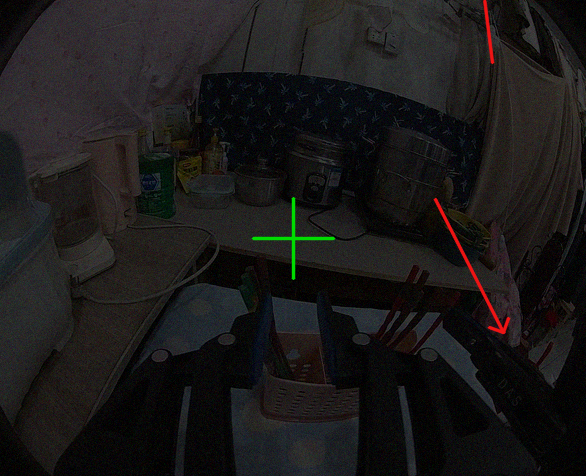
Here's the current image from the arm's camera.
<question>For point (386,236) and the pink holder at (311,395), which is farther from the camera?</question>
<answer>point (386,236)</answer>
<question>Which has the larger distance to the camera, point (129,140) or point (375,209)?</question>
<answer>point (375,209)</answer>
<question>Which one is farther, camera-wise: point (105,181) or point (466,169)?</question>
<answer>point (466,169)</answer>
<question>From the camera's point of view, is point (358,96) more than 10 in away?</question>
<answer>yes</answer>
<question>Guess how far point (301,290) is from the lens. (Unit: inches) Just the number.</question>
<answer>28.1</answer>
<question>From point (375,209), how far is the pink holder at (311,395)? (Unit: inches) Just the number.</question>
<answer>26.7</answer>
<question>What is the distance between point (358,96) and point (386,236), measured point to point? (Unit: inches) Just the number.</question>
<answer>24.4</answer>
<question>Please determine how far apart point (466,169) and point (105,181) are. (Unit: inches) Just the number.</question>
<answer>53.4</answer>
